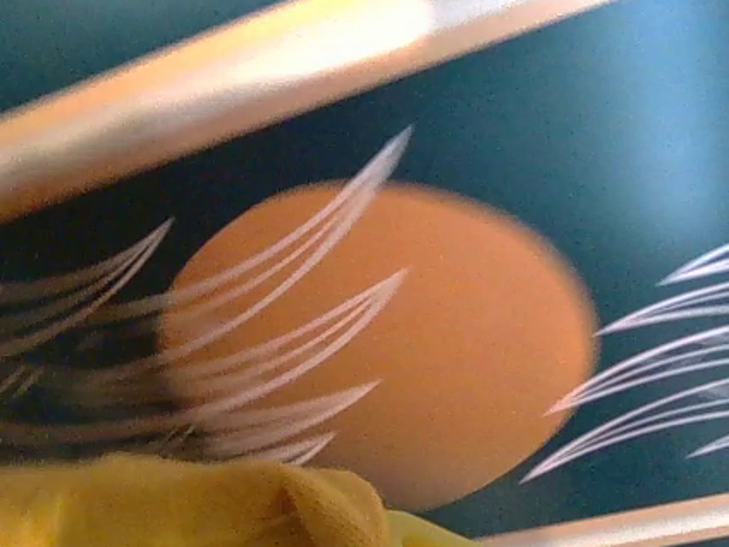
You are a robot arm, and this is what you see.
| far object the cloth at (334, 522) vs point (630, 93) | Point (630, 93) |
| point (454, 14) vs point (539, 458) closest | Point (454, 14) |
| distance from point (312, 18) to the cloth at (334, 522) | 23.0 cm |
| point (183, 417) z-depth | 39.1 cm |
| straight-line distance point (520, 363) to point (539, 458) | 7.6 cm |
